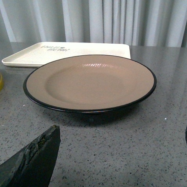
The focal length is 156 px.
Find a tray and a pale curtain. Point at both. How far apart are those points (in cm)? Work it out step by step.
Tray: at (66, 52), depth ~ 57.6 cm
Pale curtain: at (110, 19), depth ~ 63.9 cm
Gap in the image plane ~ 22.9 cm
Depth gap = 63.9 - 57.6 = 6.3 cm
Distance = sqrt(gap in the image plane**2 + depth gap**2) = sqrt(22.9**2 + 6.3**2) = 23.8 cm
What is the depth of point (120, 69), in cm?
33.7
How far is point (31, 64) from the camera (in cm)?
43.5
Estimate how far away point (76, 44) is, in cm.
68.0
